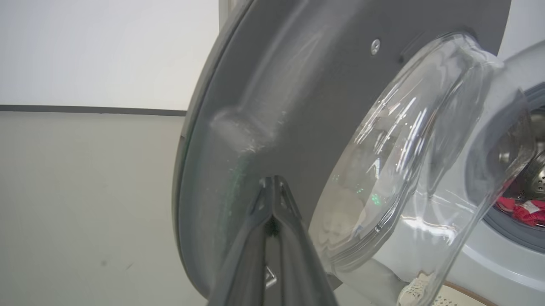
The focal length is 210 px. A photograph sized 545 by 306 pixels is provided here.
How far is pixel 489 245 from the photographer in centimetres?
40.6

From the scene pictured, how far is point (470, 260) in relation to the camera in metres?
0.430

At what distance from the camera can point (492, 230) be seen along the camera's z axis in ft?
1.300

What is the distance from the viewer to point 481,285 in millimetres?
415
